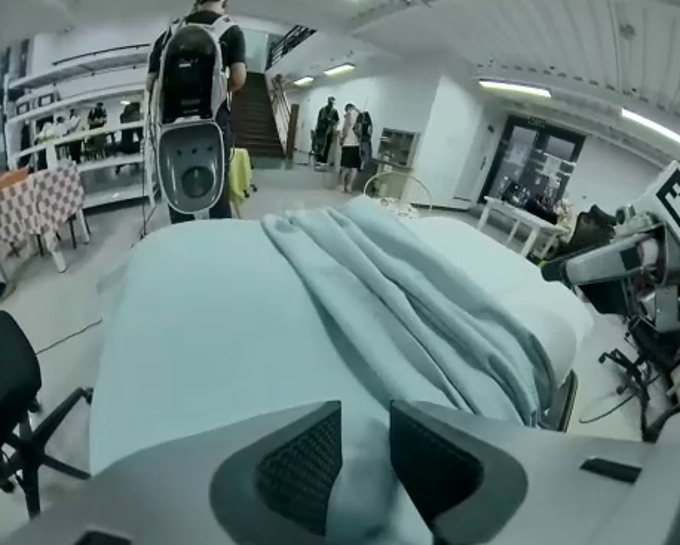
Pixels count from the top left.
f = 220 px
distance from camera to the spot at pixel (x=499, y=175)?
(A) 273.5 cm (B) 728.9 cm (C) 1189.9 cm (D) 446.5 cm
D
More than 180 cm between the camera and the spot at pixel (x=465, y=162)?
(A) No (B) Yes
B
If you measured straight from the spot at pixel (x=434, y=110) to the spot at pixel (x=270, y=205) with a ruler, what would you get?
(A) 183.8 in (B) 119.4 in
B
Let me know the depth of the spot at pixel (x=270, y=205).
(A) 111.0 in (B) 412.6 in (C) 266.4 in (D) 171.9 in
A
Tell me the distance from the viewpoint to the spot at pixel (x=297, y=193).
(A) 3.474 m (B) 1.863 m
A
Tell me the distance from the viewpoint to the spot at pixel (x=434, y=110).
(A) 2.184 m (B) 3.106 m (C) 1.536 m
B
